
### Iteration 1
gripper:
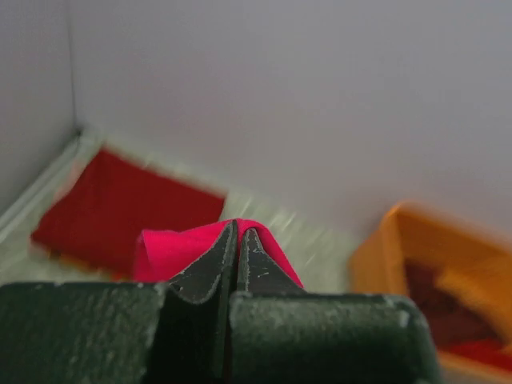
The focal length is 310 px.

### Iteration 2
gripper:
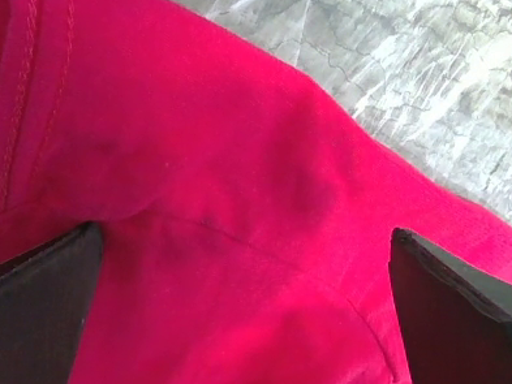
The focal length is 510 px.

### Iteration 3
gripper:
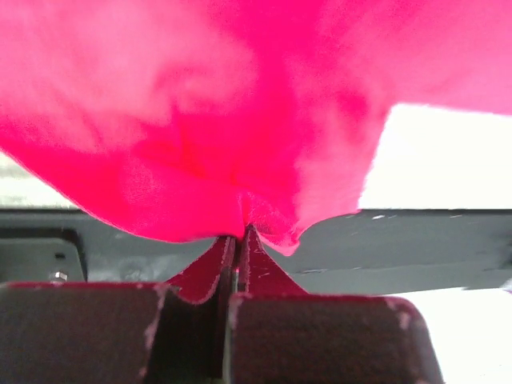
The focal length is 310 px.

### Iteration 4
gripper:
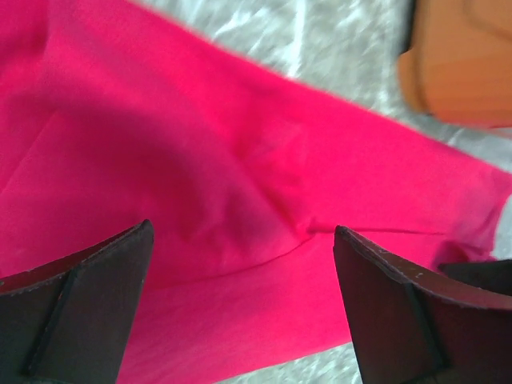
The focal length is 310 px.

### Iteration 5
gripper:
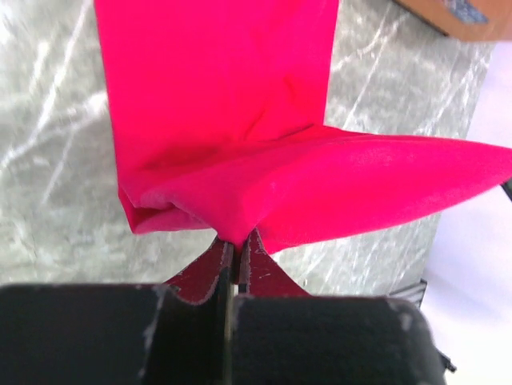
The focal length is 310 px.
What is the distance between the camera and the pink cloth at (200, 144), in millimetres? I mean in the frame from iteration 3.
166 mm
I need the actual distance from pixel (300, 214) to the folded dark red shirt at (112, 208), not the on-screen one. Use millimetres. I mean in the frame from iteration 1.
389 mm
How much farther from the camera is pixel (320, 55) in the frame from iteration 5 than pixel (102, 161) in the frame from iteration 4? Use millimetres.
175 mm
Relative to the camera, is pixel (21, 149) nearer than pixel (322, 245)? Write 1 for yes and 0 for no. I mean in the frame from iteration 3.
1
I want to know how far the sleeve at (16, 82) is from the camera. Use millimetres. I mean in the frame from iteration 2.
117 mm
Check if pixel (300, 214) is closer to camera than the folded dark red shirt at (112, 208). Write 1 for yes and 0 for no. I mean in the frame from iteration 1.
0
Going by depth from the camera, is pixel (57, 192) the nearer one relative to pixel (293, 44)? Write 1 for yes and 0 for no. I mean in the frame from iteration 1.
0
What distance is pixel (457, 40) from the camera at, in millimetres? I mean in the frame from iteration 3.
160 mm
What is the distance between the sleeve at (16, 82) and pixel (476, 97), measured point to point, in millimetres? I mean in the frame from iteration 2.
188 mm
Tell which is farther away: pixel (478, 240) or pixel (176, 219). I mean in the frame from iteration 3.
pixel (478, 240)
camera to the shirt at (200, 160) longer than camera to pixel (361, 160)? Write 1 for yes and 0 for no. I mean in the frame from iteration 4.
0
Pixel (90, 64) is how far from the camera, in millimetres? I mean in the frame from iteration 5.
215 mm
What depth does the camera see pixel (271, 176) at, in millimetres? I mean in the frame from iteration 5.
147 mm
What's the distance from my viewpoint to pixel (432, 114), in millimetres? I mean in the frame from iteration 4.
298 mm
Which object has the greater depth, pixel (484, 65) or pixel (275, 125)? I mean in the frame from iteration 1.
pixel (275, 125)
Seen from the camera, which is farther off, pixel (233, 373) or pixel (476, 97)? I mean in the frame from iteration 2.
pixel (476, 97)
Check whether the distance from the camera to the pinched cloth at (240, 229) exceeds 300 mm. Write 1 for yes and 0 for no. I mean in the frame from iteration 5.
0
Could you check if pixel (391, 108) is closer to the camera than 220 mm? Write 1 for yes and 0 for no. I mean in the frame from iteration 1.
0
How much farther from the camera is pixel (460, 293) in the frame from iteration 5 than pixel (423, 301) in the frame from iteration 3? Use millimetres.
322 mm
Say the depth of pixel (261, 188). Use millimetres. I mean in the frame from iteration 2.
169 mm
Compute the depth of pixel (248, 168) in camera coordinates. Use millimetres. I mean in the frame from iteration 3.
180 mm
